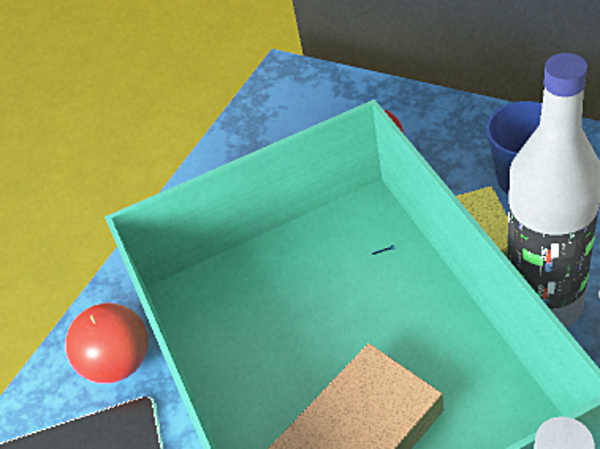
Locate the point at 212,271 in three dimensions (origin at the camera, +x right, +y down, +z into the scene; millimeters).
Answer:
(-94, 50, 951)

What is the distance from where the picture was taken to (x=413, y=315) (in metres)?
0.873

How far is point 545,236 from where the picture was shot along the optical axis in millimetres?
731

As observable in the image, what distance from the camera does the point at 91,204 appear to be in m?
2.163

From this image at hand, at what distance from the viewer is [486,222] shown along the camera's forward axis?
2.951 feet

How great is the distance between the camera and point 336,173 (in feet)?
3.141

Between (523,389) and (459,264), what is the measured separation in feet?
0.454

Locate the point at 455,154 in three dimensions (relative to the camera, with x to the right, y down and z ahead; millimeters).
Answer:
(180, -82, 1009)

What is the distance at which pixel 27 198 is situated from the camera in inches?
87.11

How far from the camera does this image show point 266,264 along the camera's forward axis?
0.945m

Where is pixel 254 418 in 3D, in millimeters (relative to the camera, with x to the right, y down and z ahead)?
(-43, 183, 829)

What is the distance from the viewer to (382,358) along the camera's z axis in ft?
2.652

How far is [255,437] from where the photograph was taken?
0.816m
